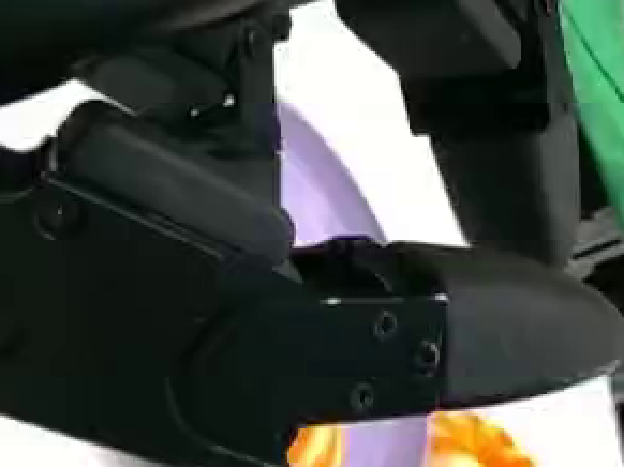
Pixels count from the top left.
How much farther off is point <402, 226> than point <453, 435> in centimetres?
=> 9.6 centimetres
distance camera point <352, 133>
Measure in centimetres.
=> 54.1 centimetres
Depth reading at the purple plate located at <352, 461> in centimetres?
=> 38.6 centimetres
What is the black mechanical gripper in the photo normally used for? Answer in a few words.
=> Grasping and moving objects
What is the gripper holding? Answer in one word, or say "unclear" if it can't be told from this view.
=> Unclear
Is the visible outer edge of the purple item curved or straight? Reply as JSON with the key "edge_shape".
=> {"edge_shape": "curved"}
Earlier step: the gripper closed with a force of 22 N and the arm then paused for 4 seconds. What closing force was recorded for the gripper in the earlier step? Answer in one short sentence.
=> The gripper closed with a force of 22 N.
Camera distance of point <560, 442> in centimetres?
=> 65.4 centimetres
